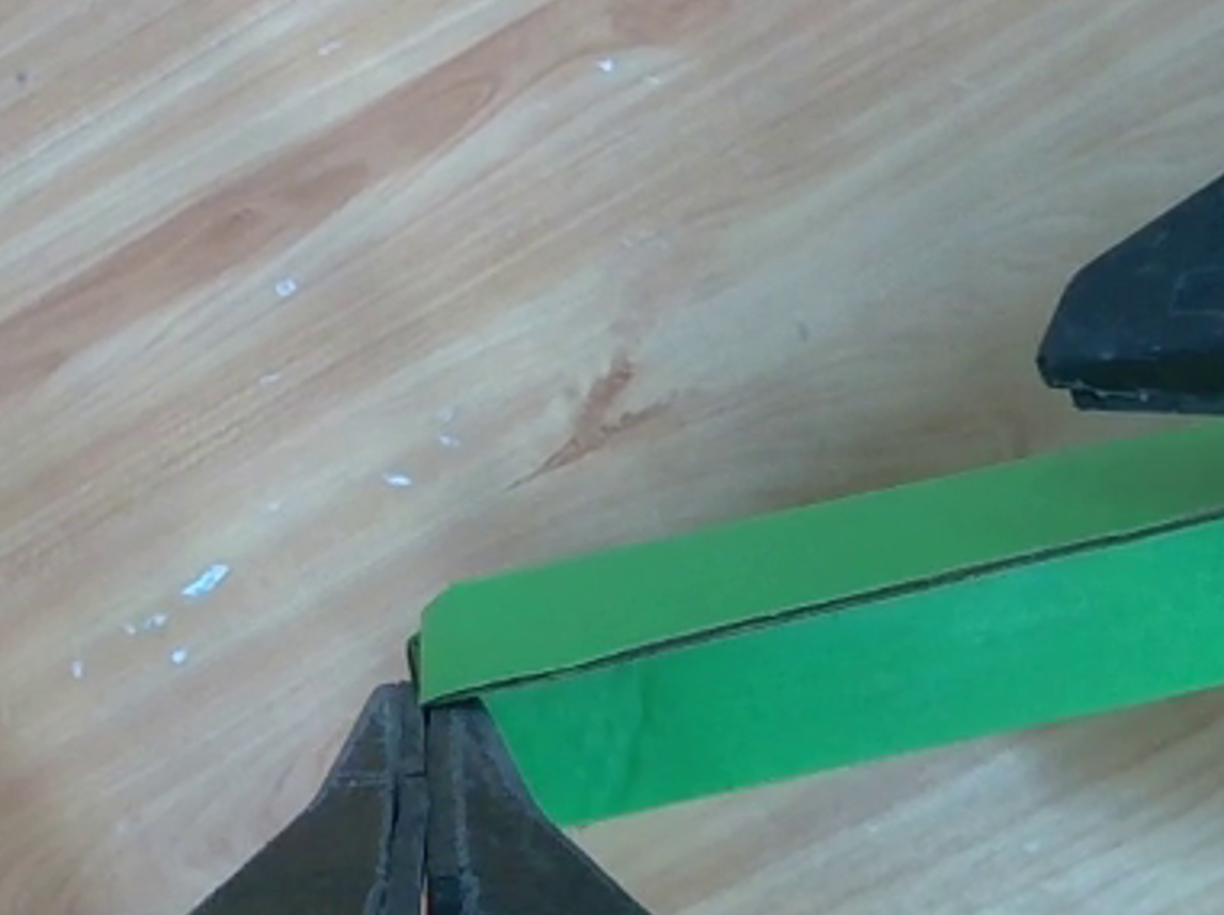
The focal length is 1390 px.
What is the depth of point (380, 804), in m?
0.108
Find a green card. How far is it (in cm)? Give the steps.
Position in the image: (1158, 566)
Edge pixels: (1036, 460), (1090, 711)
Size in the image = √((1090 − 1036)² + (711 − 460)²) = 257 px
True size ≈ 2.6 cm
Depth = focal length × true size / size in the image = 1390 × 2.6 / 257 = 14.1 cm
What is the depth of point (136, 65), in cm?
25.3
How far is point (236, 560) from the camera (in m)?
0.242
